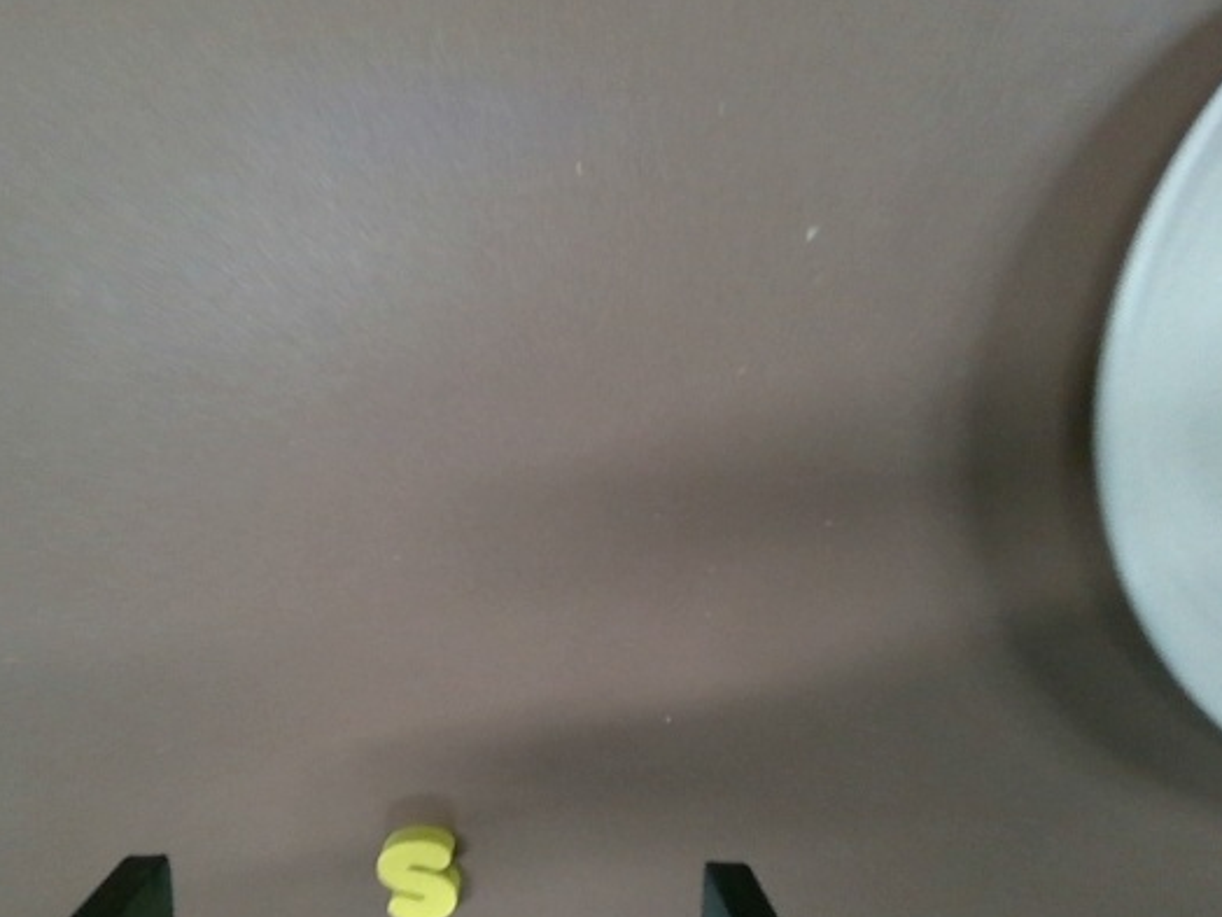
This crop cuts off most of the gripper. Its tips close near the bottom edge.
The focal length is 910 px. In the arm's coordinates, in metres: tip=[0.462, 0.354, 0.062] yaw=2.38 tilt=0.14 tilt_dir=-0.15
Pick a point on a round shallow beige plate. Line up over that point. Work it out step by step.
Round shallow beige plate: pixel (1169, 404)
Spot straight below the gripper: (490, 733)
Offset right in the picture ~ 0.149 m
Offset up in the picture ~ 0.083 m
Picture right, in the arm's axes = (cos(yaw), sin(yaw)) = (cos(2.38), sin(2.38)) = (-0.724, 0.690)
Picture up, in the arm's axes = (-sin(yaw), cos(yaw)) = (-0.690, -0.724)
Move = offset right * picture right + offset up * picture up = 0.149 * (-0.724, 0.690) + 0.083 * (-0.690, -0.724) = (-0.165, 0.043) m
Target = tip + move = (0.462, 0.354) + (-0.165, 0.043) = (0.297, 0.397) m
Distance to move = sqrt((-0.165)**2 + 0.043**2) = 0.171 m
Lined up to begin with (within 0.02 m)? 0.171 >= 0.02, so no
